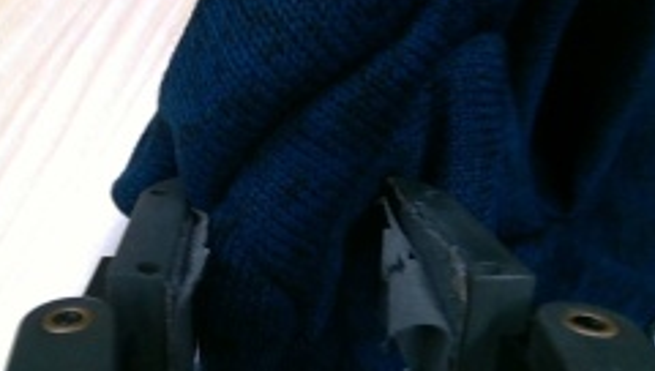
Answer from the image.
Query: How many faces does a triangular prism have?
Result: Five
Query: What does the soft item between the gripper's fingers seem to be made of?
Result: Knitted fabric
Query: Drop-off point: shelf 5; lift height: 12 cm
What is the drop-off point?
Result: Shelf 5
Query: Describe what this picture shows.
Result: A robot gripper's two dark fingers are positioned around a bunched-up dark blue knitted fabric lying on a pale surface.
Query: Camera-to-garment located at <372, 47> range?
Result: It's about 8.9 centimeters away.
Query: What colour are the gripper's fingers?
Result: Dark grey or black
